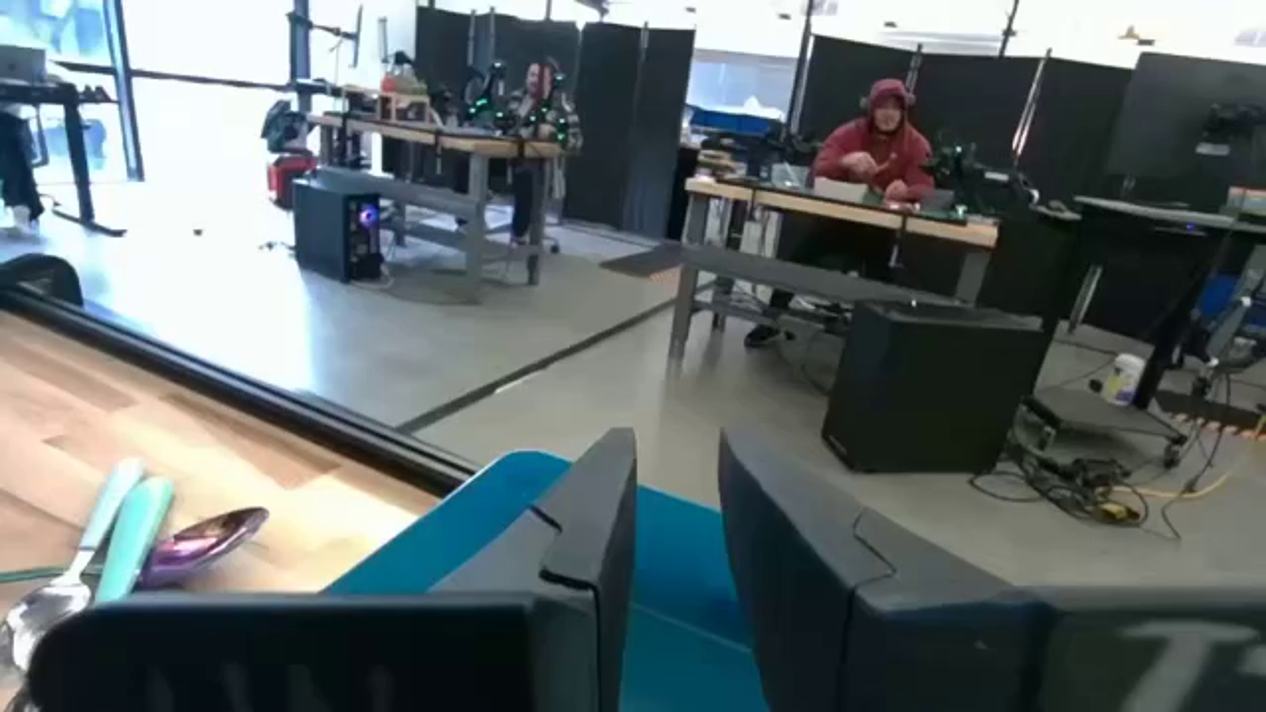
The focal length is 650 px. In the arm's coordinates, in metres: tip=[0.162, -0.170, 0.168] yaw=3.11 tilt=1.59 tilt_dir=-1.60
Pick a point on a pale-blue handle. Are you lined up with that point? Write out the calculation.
Pale-blue handle: pixel (125, 475)
Spot straight below the gripper: below the picture
Error right in the picture ≈ -0.275 m
Error up in the picture ≈ 0.222 m
Picture right, in the arm's axes = (cos(yaw), sin(yaw)) = (cos(3.11), sin(3.11)) = (-1.000, 0.032)
Picture up, in the arm's axes = (-sin(yaw), cos(yaw)) = (-0.032, -1.000)
Move = error right * picture right + error up * picture up = -0.275 * (-1.000, 0.032) + 0.222 * (-0.032, -1.000) = (0.268, -0.231) m
Goal = tip + move = (0.162, -0.170) + (0.268, -0.231) = (0.430, -0.401) m
Length of the move = sqrt(0.268^2 + (-0.231)^2) = 0.354 m
Lined up (within 0.02 m)? 0.354 >= 0.02, so no
